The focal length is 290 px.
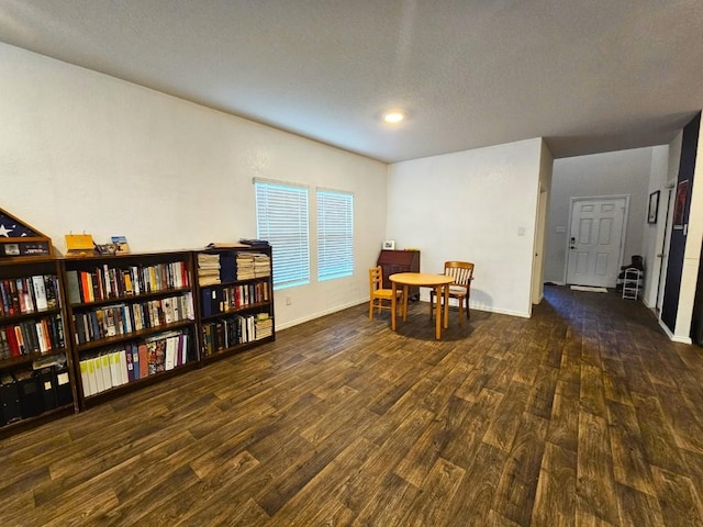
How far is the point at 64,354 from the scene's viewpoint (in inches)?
84.2

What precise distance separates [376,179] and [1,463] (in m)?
5.06

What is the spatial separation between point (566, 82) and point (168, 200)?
3612 millimetres

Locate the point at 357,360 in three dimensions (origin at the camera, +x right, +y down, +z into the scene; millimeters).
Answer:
(60, 972, 2932)

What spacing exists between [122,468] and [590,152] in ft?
22.0

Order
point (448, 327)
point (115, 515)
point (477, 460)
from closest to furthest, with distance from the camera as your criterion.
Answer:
point (115, 515), point (477, 460), point (448, 327)

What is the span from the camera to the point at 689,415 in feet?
6.76

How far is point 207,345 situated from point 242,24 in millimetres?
2587

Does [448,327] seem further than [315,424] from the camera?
Yes

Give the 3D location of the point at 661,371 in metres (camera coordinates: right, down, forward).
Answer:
(2.83, 0.99, 2.67)

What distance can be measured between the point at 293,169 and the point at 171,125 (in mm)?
1416

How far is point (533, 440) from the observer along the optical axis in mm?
1835

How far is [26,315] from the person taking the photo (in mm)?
1946

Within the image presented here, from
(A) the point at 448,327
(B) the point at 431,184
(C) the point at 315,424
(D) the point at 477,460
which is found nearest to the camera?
(D) the point at 477,460

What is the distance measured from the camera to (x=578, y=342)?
337 cm

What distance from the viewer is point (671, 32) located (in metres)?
1.78

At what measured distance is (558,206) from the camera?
267 inches

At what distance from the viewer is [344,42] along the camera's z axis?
1.92 m

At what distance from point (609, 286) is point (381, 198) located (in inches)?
214

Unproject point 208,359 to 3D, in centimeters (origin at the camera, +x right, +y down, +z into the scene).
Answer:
(-139, 93, 284)

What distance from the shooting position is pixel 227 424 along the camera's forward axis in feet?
6.57

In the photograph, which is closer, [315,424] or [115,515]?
[115,515]

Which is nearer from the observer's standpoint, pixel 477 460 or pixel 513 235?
pixel 477 460
